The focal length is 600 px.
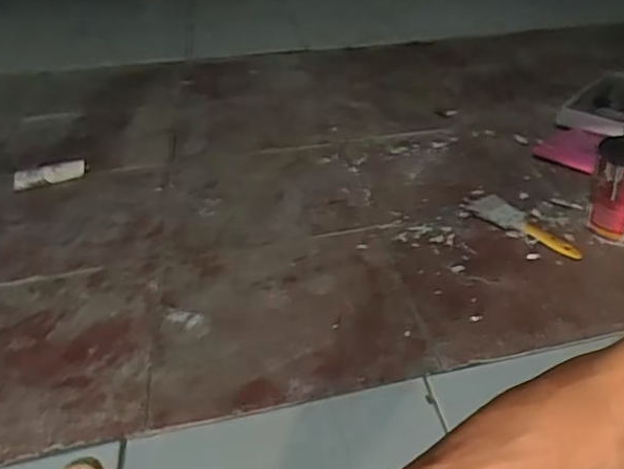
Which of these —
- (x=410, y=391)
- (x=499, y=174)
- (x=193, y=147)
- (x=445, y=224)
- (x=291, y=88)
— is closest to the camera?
(x=410, y=391)

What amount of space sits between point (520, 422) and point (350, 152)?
773 mm

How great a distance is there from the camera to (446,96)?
4.285ft

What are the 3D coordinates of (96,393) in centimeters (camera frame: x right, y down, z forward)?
(-21.9, 16.5, 66.3)

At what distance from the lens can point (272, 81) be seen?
1.362 m

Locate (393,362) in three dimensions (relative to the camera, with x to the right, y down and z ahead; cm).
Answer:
(9.0, 14.1, 65.6)

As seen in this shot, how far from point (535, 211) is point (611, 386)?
1.827 ft

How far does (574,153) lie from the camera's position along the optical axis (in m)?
1.000

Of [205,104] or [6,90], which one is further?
[6,90]

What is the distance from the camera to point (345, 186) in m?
0.993

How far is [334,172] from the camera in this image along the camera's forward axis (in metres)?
1.040

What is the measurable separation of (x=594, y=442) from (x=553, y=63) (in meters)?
1.269

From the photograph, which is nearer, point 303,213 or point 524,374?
point 524,374

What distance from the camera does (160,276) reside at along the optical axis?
0.821 metres

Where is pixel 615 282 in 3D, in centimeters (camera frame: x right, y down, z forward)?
(38.7, 6.1, 72.1)

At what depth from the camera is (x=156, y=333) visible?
2.399 feet

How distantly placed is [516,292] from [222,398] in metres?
0.373

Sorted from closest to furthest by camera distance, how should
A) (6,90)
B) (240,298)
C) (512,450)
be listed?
(512,450) → (240,298) → (6,90)

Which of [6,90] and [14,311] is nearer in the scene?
[14,311]

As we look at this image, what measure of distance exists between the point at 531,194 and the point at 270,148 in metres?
0.479

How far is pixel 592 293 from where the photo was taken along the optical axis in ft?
2.311

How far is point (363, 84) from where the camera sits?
1.324 m

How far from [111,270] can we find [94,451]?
29.0cm
